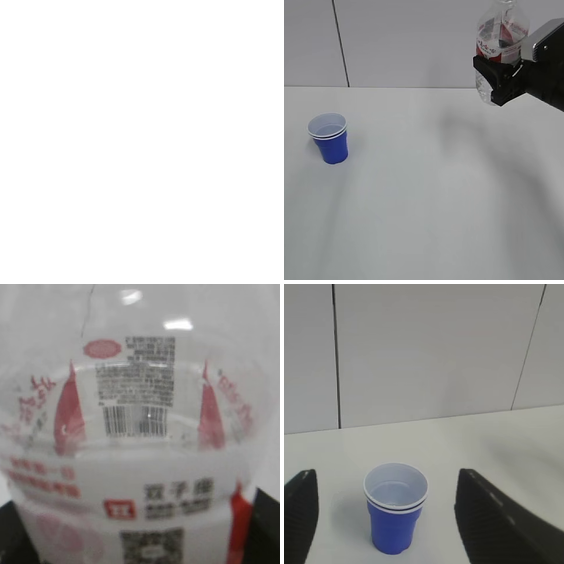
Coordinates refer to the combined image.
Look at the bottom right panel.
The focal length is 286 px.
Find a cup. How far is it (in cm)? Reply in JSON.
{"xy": [395, 515], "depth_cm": 29.1}
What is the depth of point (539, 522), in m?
0.08
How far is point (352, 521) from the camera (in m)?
0.37
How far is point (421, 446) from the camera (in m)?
0.53
